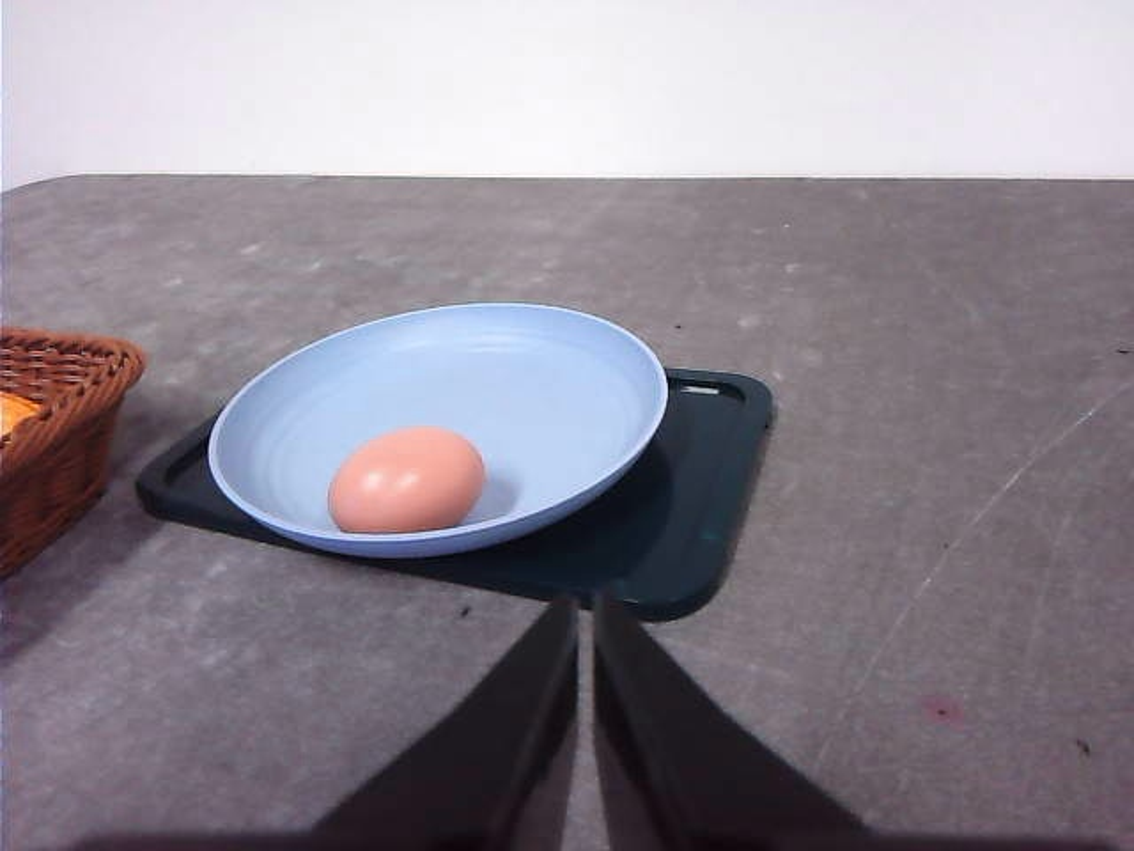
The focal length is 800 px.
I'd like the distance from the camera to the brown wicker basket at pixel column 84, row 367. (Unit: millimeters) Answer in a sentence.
The distance between the lens and the brown wicker basket at pixel column 84, row 367 is 364 millimeters.
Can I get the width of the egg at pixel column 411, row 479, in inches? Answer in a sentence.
The width of the egg at pixel column 411, row 479 is 2.2 inches.
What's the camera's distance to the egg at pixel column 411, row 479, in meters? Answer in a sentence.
From the lens, the egg at pixel column 411, row 479 is about 0.289 meters away.
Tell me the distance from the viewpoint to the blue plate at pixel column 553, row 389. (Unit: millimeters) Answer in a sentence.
The blue plate at pixel column 553, row 389 lies at roughly 396 millimeters from the camera.
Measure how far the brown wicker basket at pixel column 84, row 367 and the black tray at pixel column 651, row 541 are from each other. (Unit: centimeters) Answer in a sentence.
The distance from the brown wicker basket at pixel column 84, row 367 to the black tray at pixel column 651, row 541 is 26.8 centimeters.
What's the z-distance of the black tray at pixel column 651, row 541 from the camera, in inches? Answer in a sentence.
The black tray at pixel column 651, row 541 sits 12.0 inches from the camera.
